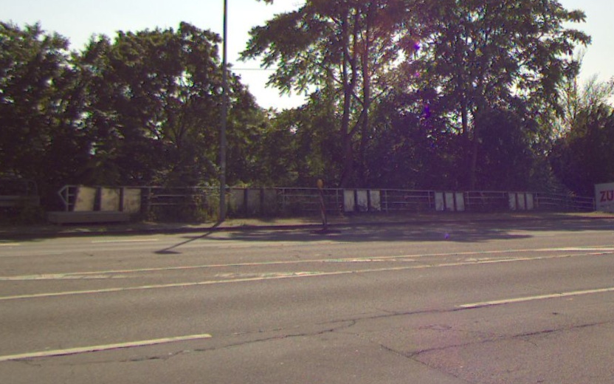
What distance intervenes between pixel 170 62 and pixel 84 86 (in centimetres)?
317

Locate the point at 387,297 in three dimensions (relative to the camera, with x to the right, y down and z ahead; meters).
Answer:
(0.94, 1.17, 8.43)

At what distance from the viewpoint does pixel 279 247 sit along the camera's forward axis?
1384 cm

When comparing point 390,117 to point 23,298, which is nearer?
point 23,298

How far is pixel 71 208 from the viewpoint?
22.5 meters

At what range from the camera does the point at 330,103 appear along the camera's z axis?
128 ft

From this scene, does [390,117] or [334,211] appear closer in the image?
[334,211]

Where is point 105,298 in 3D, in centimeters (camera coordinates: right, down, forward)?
(-214, 111, 853)

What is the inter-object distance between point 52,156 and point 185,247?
39.3ft

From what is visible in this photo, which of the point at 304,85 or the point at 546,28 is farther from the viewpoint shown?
the point at 304,85

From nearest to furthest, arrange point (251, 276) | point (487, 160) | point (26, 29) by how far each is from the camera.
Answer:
point (251, 276) < point (26, 29) < point (487, 160)

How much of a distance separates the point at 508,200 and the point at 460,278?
1035 inches

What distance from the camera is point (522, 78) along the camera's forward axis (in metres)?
33.8

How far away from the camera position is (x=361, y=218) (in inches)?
993

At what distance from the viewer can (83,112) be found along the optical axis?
29416 mm

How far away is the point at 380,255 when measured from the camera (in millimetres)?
12273

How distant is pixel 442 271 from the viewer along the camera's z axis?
10221 millimetres

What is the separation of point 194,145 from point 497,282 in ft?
73.7

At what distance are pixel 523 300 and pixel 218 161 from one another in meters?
23.8

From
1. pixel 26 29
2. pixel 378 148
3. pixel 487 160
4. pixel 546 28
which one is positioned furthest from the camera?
pixel 487 160

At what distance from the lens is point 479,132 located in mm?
38388

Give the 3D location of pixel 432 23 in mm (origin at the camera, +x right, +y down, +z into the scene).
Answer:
(5738, -7426, 32590)

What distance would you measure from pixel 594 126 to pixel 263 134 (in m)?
18.9
